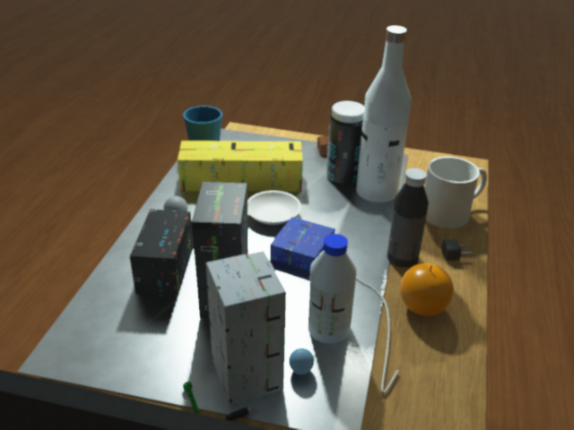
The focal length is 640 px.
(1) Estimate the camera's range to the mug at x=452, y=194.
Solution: Its depth is about 1.048 m.
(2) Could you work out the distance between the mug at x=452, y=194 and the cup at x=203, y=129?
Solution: Looks like 0.463 m.
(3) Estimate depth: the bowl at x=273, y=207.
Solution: That's 1.116 m.
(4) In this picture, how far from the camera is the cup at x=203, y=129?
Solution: Around 1.185 m.
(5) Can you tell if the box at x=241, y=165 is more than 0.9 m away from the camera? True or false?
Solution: true
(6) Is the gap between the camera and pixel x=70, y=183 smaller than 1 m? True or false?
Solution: false
